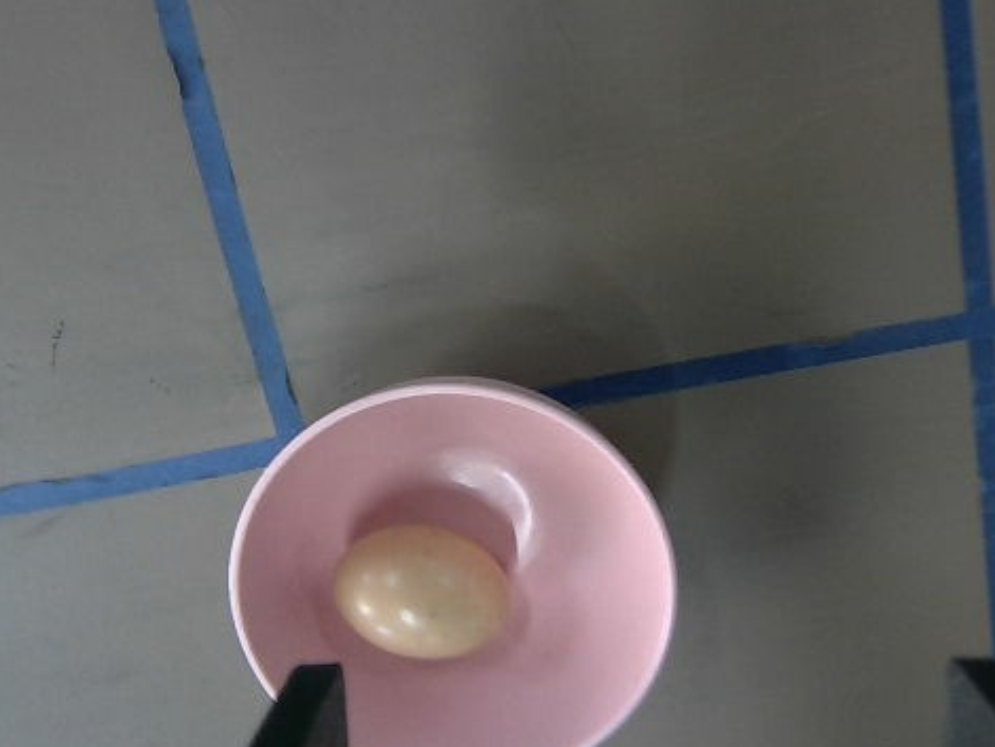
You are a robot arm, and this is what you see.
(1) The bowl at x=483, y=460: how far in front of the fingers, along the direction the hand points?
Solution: 17.2 cm
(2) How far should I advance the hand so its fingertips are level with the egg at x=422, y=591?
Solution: 16.3 cm
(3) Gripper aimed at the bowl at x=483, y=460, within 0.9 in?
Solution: nope
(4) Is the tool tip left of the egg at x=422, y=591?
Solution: nope
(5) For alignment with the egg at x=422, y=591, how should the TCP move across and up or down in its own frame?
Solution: left 5.9 cm; down 4.6 cm
